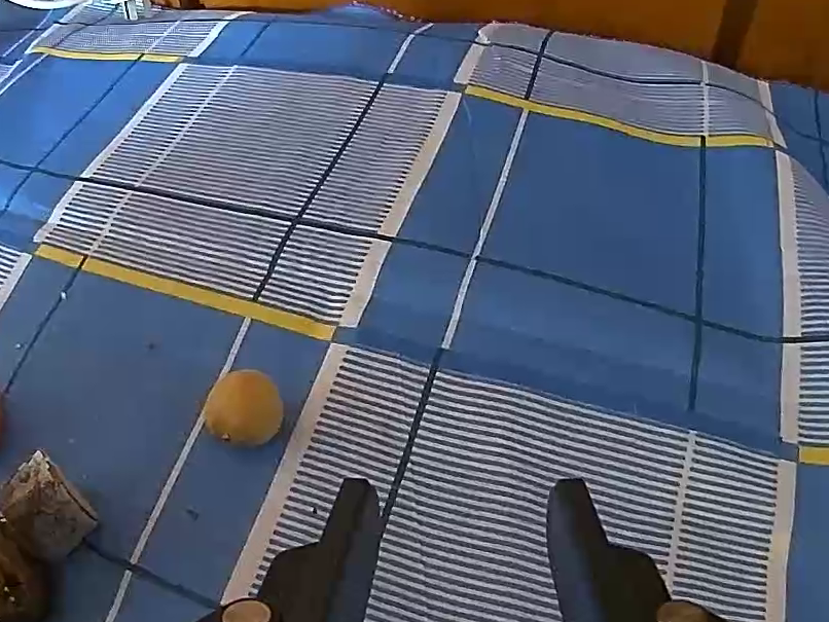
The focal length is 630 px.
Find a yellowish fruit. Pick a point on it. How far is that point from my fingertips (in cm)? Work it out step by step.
Where the fingertips would meet: at (467, 500), depth: about 12.9 cm
Yellowish fruit: at (244, 405), depth: about 19.9 cm
Forward = object depth - fingertip depth = 19.9 - 12.9 = 7.0 cm
Right of the fingertips: about -7.3 cm
Down from the fingertips: about -1.0 cm
Straight-line distance = sqrt(forward^2 + right^2 + down^2) = sqrt(7.0^2 + (-7.3)^2 + (-1.0)^2) = 10.2 cm
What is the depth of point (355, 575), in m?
0.09
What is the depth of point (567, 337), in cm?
23.6
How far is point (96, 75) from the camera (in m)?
0.34
